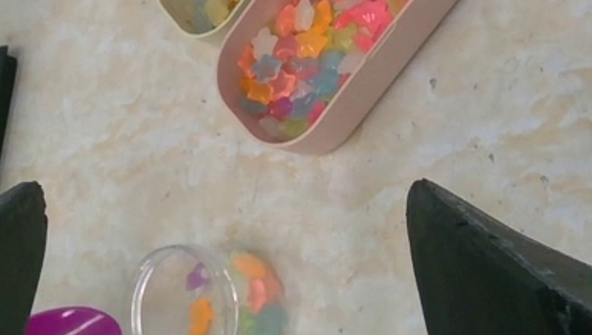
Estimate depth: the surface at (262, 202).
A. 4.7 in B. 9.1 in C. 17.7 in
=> C
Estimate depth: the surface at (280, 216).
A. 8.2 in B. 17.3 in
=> B
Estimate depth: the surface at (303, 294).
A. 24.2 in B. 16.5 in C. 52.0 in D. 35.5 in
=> B
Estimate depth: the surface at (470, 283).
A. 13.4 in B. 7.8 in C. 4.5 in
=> C
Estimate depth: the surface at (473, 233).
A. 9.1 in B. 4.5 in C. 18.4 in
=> B
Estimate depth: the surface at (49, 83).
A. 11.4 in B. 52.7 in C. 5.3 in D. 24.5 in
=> D
